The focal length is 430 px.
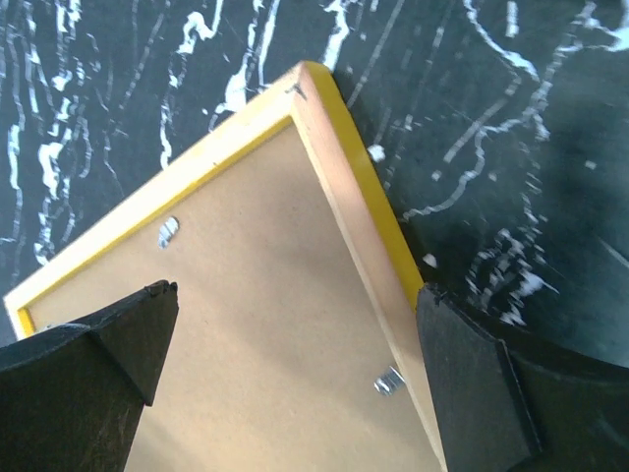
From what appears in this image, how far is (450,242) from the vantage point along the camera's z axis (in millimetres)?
165

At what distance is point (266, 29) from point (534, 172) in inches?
5.10

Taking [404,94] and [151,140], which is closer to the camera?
[404,94]

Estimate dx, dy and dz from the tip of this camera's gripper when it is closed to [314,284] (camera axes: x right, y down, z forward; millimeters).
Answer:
(7, 3, 41)

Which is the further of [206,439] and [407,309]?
[206,439]

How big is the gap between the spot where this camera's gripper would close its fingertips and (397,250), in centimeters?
4.8

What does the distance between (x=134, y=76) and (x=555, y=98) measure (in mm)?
218

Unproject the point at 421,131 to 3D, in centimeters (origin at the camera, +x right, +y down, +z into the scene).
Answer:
(4.1, -4.0, 16.4)

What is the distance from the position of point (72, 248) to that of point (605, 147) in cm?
30.2

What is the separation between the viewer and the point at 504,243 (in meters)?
0.154

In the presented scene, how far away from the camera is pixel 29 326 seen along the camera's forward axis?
1.159ft

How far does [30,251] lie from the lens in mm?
350

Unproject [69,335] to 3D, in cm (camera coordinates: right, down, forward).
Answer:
(-5.3, 2.2, 9.2)

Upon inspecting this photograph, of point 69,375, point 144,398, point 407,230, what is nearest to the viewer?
point 69,375

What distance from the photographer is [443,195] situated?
0.163m

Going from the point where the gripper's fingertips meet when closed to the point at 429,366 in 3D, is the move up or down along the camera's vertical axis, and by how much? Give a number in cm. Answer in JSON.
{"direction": "down", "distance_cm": 2.1}

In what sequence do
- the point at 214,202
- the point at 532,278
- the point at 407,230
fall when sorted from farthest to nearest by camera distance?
the point at 214,202 > the point at 407,230 > the point at 532,278

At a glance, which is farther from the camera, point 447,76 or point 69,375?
point 447,76

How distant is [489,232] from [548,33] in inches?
2.67

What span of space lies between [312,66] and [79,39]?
7.29 inches

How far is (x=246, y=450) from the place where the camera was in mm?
236

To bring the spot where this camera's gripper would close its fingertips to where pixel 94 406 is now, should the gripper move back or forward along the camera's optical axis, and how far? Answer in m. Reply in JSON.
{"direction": "back", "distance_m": 0.056}

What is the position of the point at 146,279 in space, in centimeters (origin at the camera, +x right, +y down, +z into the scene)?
(-10.2, 2.7, 25.9)

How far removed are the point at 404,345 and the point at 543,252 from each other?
2.43 inches

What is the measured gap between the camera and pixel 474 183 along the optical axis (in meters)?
0.157

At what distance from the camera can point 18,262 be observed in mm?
366

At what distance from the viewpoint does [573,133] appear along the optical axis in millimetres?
137
